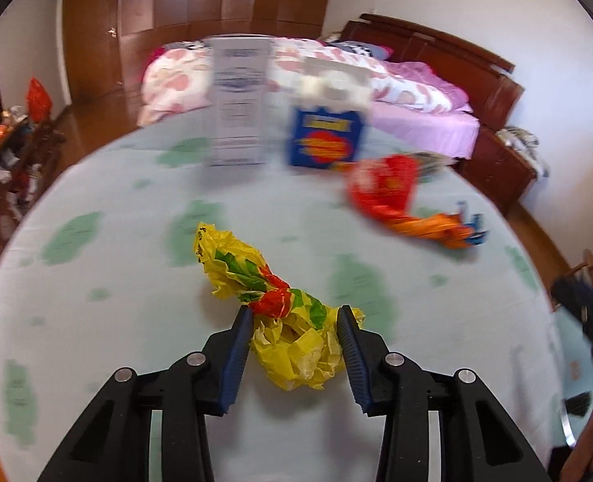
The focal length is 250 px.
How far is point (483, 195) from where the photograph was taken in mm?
1478

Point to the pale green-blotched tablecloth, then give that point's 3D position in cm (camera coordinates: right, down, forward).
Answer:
(111,300), at (-12.3, 3.8, 13.0)

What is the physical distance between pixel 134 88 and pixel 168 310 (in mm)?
3353

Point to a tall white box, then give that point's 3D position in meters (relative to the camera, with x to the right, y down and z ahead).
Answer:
[239, 100], at (-0.049, -0.123, 0.192)

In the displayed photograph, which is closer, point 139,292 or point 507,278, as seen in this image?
point 139,292

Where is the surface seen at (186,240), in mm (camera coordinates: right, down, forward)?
(-80, -1, 172)

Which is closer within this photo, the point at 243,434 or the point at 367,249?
the point at 243,434

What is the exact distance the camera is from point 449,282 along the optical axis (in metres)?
0.176

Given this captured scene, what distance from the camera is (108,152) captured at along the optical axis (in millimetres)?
228

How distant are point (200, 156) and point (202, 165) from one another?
0.058 feet

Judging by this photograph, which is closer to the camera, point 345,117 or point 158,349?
point 158,349

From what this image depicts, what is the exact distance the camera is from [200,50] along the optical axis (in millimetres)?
904

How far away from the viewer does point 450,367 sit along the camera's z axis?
13.0cm

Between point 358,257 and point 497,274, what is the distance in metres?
0.148

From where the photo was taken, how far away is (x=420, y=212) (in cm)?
22.5

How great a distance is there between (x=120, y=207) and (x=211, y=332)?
0.473 ft

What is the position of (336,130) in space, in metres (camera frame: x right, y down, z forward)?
(0.038, -0.106, 0.223)

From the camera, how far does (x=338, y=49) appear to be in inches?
48.42

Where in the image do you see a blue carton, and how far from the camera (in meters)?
(325, 139), 0.231 meters

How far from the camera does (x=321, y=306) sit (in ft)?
0.389
